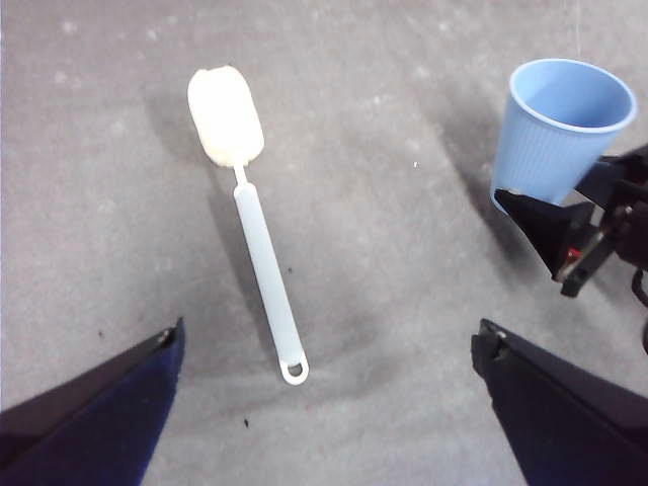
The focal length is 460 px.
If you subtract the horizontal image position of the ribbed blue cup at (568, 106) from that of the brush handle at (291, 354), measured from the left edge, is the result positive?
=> No
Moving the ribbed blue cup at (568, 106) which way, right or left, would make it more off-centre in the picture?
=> Right
